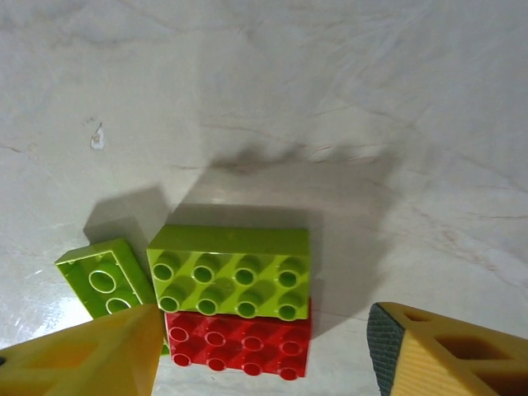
<question>Which of the lime green lego @ (248, 272) or the red lego @ (256, 346) sits with a smaller gap to the image's upper border?</question>
<answer>the lime green lego</answer>
<question>If the image is revealed gradually from the bottom up, which of the lime green lego @ (248, 272) or the red lego @ (256, 346) appears last?</question>
<answer>the lime green lego</answer>
